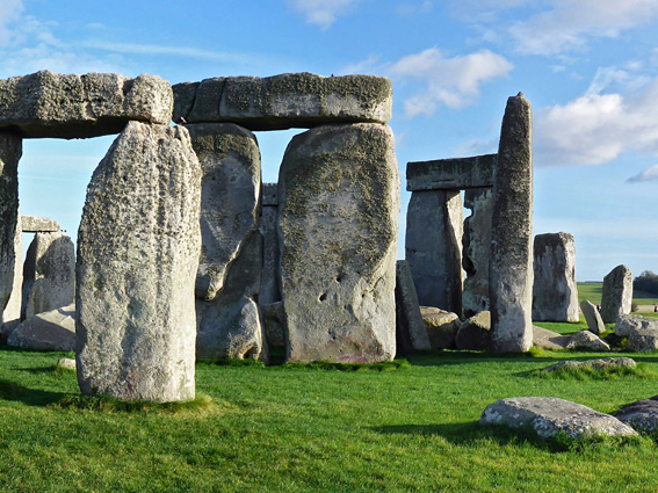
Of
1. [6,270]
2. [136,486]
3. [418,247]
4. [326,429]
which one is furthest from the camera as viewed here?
[418,247]

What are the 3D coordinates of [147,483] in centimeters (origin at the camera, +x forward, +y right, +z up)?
(649, -123, -161)

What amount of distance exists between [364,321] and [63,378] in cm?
447

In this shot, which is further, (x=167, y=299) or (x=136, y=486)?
(x=167, y=299)

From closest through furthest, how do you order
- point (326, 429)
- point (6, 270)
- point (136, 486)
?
point (136, 486) < point (326, 429) < point (6, 270)

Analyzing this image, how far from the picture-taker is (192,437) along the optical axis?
761cm

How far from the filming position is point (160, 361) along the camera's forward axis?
8585 millimetres

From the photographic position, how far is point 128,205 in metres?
8.50

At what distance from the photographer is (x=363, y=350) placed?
13.5 meters

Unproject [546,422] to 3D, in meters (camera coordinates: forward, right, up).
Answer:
(7.53, 1.68, -1.37)

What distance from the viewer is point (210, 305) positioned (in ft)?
48.1

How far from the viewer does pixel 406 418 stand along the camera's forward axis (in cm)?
893

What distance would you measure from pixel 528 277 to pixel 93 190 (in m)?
9.02

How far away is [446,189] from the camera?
21.0 meters

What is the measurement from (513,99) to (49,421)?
33.4 feet

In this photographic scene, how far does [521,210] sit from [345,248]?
11.8 feet

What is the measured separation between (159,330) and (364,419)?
2.04 m

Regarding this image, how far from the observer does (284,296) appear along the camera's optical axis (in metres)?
13.7

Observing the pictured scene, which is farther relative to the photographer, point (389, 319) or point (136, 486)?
point (389, 319)

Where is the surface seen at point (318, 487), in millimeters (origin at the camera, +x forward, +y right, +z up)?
(6412, -71, -1610)

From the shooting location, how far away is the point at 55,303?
21530 mm

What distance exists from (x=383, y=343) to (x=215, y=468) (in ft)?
22.7
